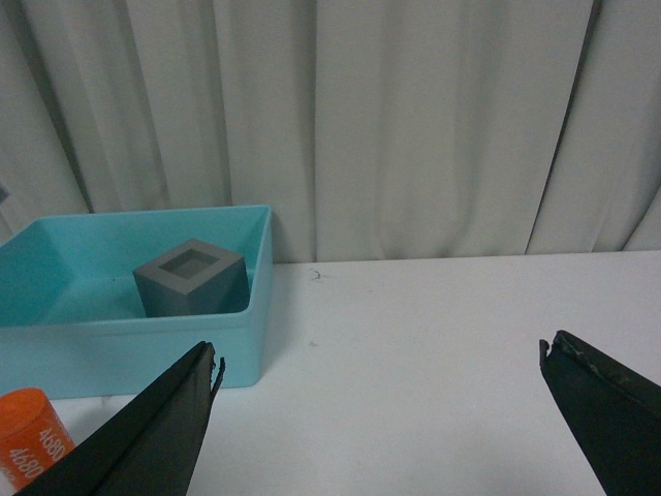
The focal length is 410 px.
Centering the claw on the orange cylinder near (30, 444) means moving it 9.1 inches left and 8.1 inches down.
The camera is separated from the orange cylinder near (30, 444) by 11.9 inches.
